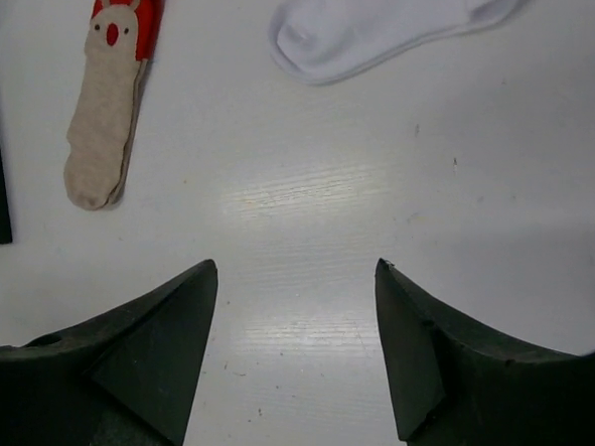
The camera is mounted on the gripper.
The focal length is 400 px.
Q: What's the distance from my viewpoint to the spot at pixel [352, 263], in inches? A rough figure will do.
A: 12 in
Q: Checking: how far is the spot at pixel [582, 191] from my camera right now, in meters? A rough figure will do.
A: 0.24 m
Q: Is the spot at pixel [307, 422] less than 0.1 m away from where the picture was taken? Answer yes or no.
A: no
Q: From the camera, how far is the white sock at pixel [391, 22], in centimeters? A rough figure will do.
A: 28 cm
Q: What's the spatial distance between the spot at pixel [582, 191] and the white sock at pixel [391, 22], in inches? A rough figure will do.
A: 7 in
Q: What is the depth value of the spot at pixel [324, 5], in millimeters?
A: 294 mm
